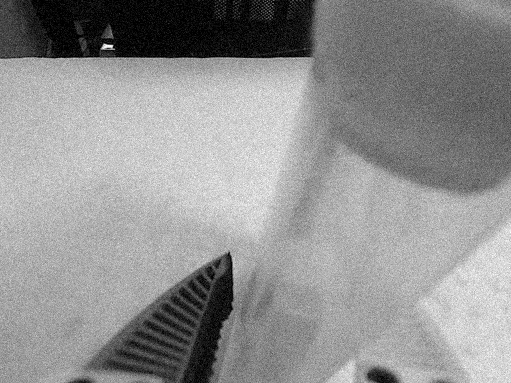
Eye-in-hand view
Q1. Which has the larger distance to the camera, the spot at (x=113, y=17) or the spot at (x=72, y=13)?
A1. spot at (x=72, y=13)

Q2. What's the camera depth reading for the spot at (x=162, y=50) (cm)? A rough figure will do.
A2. 58

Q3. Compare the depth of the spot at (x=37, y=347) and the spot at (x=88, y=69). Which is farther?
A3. spot at (x=88, y=69)

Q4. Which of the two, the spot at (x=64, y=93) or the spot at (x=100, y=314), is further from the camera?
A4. spot at (x=64, y=93)

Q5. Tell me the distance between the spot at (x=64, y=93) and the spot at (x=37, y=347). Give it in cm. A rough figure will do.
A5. 26

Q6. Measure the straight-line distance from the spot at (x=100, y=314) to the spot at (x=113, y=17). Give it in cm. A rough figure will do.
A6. 51

